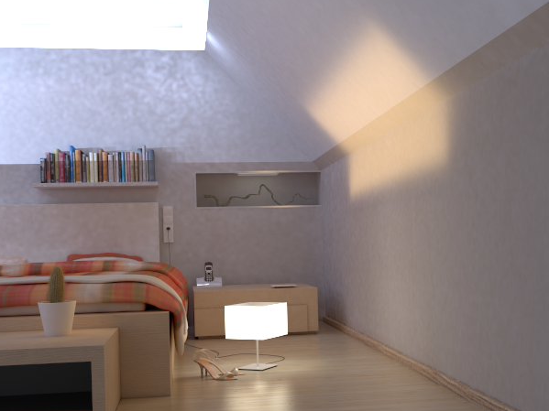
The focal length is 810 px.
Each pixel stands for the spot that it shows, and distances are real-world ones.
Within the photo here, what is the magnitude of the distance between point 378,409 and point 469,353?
0.45 meters

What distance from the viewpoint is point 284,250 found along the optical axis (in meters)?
6.61

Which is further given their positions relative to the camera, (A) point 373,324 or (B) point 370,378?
(A) point 373,324

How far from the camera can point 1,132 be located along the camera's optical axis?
6.43 m

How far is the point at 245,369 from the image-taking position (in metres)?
4.14

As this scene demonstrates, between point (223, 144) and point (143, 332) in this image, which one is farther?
point (223, 144)

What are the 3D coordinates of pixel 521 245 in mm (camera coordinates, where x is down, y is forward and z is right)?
(134, 2667, 824)

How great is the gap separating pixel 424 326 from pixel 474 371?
0.67m

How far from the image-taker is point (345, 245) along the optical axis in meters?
5.67

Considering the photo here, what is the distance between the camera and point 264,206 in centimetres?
661

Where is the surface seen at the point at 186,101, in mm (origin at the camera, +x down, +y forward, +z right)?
(-827, 6592, -695)

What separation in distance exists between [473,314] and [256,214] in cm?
361

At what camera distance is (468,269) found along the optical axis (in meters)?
3.18

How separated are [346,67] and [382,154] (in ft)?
2.08

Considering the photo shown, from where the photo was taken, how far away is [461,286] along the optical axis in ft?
10.7

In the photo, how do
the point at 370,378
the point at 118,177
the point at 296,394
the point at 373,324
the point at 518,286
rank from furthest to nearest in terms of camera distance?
the point at 118,177
the point at 373,324
the point at 370,378
the point at 296,394
the point at 518,286

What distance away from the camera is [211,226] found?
6.56 metres

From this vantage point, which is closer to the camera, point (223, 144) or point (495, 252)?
point (495, 252)

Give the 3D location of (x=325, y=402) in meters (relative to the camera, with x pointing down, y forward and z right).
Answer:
(0.79, 3.21, 0.21)

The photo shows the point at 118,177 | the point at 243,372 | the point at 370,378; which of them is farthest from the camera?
the point at 118,177

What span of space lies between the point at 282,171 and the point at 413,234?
279 centimetres

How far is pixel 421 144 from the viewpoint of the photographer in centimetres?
382

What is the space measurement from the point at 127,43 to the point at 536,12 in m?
4.65
